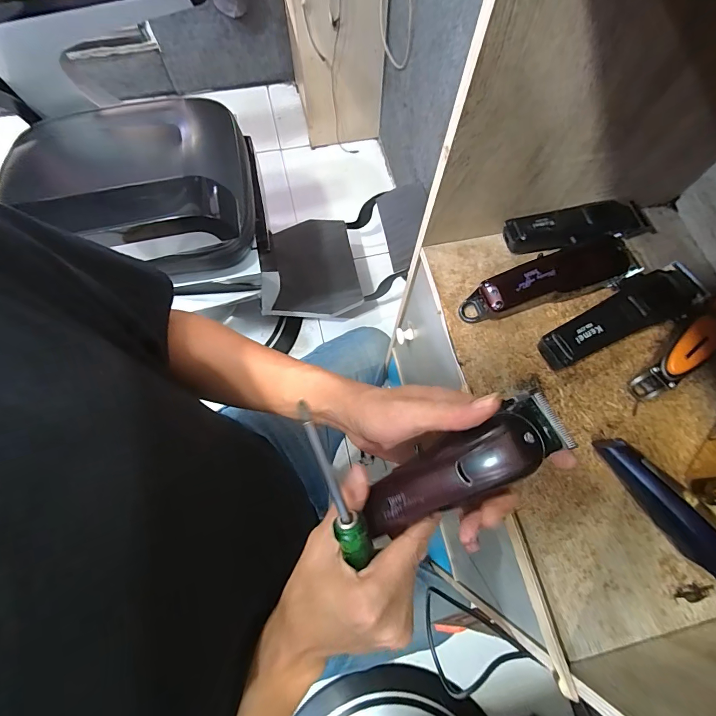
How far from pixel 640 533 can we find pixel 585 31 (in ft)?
1.194

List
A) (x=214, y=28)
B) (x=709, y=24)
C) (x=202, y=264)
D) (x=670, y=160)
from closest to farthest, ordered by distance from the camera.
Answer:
(x=709, y=24) → (x=670, y=160) → (x=202, y=264) → (x=214, y=28)

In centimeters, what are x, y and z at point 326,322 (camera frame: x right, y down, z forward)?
(-10.7, -12.4, 132.2)

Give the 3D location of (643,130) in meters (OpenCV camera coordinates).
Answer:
(0.237, -0.189, 0.317)

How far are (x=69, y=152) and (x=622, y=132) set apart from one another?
1.050 m

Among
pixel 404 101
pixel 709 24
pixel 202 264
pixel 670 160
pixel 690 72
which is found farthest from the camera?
pixel 404 101

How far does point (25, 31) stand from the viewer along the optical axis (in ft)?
2.394

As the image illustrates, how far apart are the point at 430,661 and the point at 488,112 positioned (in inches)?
46.88

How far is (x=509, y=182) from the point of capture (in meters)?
0.341

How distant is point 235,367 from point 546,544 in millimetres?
314

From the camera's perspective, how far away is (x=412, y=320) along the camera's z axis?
0.529 m

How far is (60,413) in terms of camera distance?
0.643 ft

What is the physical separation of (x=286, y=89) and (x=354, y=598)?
205.6cm

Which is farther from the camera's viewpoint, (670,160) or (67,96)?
(67,96)

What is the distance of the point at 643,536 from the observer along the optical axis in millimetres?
316

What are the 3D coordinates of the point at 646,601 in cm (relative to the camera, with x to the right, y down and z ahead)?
(22.6, 19.1, 29.9)

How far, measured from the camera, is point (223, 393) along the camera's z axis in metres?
0.392

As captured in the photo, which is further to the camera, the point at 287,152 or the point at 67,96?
the point at 287,152

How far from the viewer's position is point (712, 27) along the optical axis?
0.244 meters

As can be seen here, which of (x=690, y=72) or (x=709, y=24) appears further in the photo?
(x=690, y=72)

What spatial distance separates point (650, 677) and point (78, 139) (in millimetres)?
1220

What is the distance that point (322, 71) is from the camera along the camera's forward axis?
1346 millimetres

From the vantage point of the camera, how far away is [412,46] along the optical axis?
1080 mm
